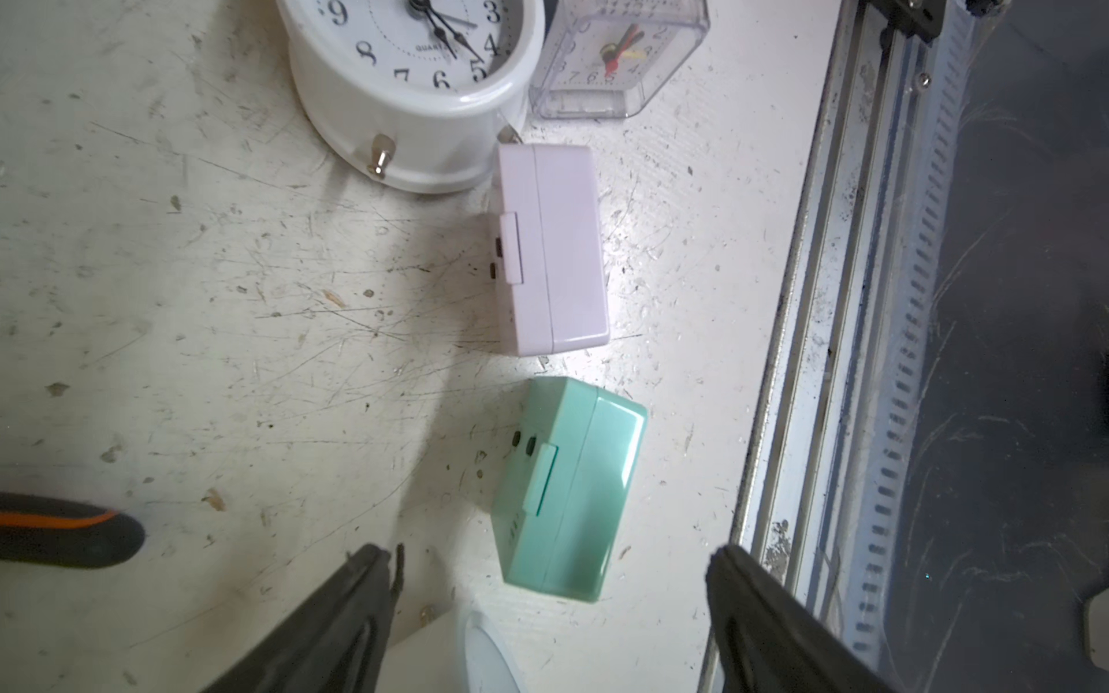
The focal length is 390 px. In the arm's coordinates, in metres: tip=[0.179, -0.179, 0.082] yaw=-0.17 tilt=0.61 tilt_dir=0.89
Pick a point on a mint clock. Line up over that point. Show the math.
Mint clock: at (570, 480)
Where the gripper would land: (530, 533)
Gap right in the image ≈ 0.013 m
Gap up in the image ≈ 0.014 m
Image right, in the arm's axes = (cos(yaw), sin(yaw)) = (cos(-0.17), sin(-0.17)) = (0.986, -0.169)
Image up, in the arm's axes = (-sin(yaw), cos(yaw)) = (0.169, 0.986)
Move = gap right · image right + gap up · image up = 0.013 · (0.986, -0.169) + 0.014 · (0.169, 0.986) = (0.015, 0.012) m
Target = tip + move = (0.179, -0.179) + (0.015, 0.012) = (0.194, -0.167) m
Length of the move = √(0.015² + 0.012²) = 0.019 m
Lined up already (within 0.02 m)? 0.019 < 0.02, so yes
